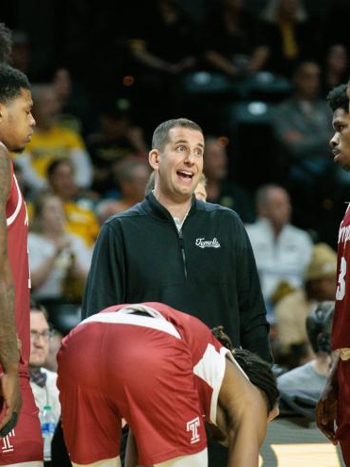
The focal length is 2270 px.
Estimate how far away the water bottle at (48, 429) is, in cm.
1256.2
